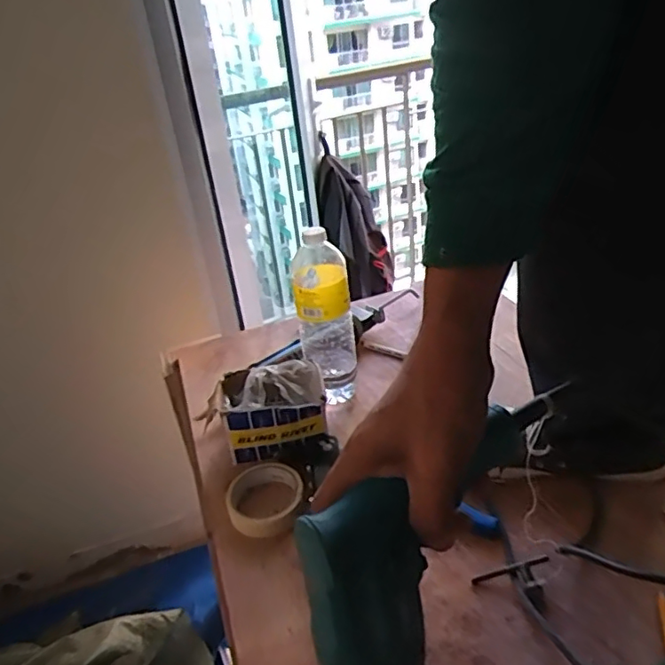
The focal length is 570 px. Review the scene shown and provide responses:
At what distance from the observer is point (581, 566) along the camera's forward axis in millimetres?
556

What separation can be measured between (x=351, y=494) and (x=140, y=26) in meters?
0.915

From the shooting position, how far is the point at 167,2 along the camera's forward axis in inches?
39.83

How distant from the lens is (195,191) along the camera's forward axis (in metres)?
1.178

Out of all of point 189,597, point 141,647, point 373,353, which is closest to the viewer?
point 373,353

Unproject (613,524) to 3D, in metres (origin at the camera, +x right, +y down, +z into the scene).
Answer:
(0.293, 0.200, 0.605)

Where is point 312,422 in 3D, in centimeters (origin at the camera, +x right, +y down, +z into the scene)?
(-2.5, 11.4, 72.8)

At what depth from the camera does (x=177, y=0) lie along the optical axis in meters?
1.041

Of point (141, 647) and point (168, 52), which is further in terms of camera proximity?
point (141, 647)

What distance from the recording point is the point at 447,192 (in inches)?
13.30

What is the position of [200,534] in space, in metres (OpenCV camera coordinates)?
(-0.342, 0.519, 1.483)

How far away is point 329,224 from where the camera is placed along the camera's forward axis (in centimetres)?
167.1

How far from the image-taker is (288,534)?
2.122 ft

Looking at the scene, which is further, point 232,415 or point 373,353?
point 373,353

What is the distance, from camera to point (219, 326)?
135.0cm

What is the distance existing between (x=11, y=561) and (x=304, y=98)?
1366 mm

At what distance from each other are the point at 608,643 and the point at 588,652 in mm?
20

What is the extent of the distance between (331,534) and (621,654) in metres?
0.343

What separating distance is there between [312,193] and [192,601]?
43.95 inches

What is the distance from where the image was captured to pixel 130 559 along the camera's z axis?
4.624 feet

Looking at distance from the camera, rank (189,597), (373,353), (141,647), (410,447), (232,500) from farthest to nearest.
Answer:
(189,597)
(141,647)
(373,353)
(232,500)
(410,447)

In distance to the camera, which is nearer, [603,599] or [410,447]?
[410,447]

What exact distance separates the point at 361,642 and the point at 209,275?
3.485 ft
